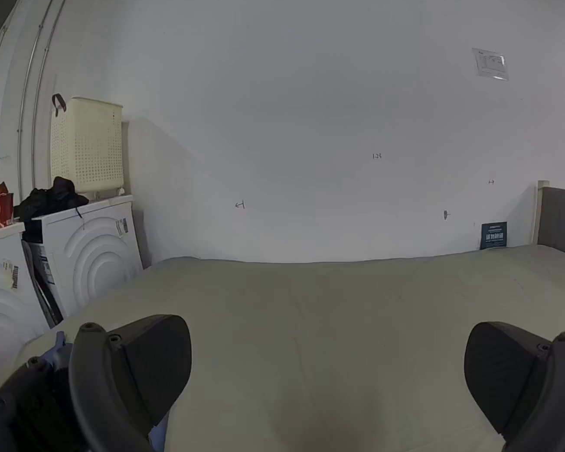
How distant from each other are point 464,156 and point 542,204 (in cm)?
54.6

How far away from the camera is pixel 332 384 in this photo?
0.418 m

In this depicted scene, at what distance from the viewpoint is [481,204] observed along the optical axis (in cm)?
92.6

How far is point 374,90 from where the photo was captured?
92.7 cm

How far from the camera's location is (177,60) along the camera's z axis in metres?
1.078

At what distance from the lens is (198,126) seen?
113.1cm

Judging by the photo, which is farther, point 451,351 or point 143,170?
point 143,170

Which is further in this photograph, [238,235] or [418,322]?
[238,235]

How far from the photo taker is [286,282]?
918mm

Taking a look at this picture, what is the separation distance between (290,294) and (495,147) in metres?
1.179

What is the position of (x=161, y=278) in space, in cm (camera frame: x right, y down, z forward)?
(-53.2, 23.1, 99.0)

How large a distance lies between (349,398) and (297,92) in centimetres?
111.6

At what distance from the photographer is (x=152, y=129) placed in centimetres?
118.9

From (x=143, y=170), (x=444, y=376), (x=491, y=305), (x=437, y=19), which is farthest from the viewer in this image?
(x=143, y=170)

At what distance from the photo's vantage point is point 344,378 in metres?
0.427

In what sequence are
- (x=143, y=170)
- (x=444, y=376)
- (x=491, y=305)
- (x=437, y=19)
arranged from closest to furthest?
1. (x=444, y=376)
2. (x=491, y=305)
3. (x=437, y=19)
4. (x=143, y=170)

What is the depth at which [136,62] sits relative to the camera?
3.696 feet

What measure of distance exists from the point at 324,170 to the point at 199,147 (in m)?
0.625

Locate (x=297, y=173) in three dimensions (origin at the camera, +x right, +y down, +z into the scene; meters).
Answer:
(0.063, -0.232, 1.082)

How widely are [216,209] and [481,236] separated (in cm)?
134.7

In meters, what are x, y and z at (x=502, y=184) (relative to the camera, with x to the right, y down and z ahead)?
(1.090, -0.193, 0.875)

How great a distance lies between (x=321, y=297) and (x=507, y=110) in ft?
4.212

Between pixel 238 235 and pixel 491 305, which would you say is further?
pixel 238 235
